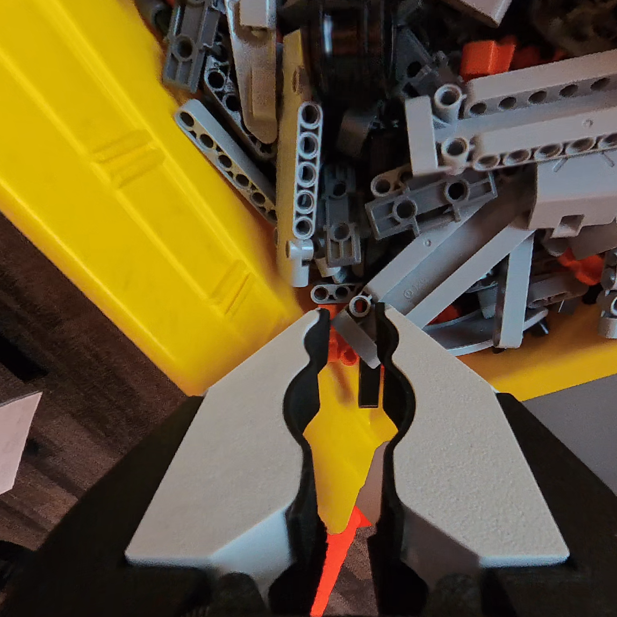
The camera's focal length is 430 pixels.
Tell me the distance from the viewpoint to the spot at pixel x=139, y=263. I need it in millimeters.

About 121 millimeters from the camera.

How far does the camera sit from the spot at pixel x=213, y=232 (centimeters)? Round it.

I'd estimate 15 centimeters.

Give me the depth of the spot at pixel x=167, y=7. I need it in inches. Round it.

Depth: 6 inches.

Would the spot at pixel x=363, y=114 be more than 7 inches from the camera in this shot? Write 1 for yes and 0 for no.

0

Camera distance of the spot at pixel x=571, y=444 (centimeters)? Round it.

Its depth is about 24 centimeters.

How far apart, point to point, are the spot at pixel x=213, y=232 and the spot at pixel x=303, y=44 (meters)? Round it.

That's roughly 0.06 meters.

